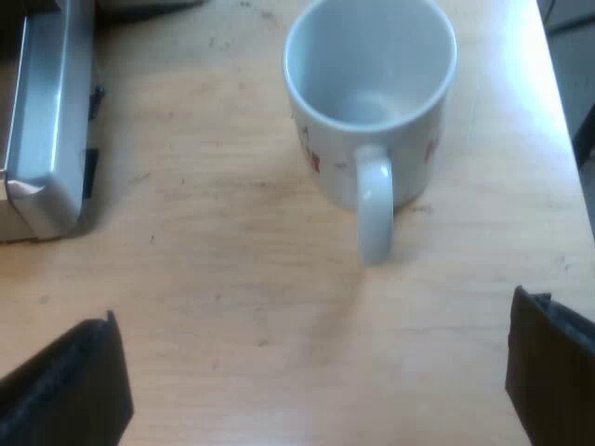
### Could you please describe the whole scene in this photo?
A white mug stands on a light wooden surface with its handle facing the camera. Part of a silvery object with dark parts shows at the upper left. Dark gripper fingers come into view at the two lower corners.

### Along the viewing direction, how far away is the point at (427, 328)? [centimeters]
30.6

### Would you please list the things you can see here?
I can see a white mug, a wooden surface, part of a silvery object and two dark gripper fingers.

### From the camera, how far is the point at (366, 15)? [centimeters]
28.8

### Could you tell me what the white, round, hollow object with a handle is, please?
It is a mug.

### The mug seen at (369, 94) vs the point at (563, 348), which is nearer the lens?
point at (563, 348)

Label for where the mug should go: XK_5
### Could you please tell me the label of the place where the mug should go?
The mug should go to the place labelled XK_5.

